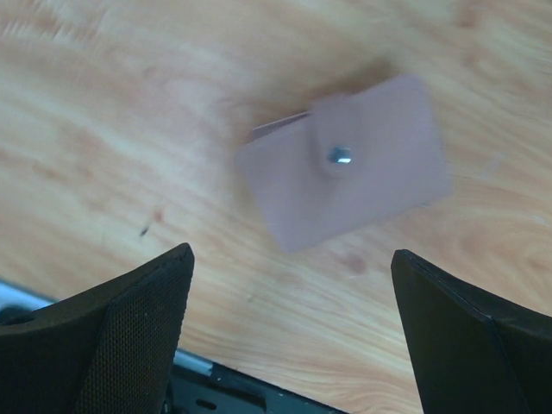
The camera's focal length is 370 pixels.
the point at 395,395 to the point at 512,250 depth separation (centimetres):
4
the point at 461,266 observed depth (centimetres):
25
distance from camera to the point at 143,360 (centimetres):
11
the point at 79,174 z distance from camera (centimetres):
23
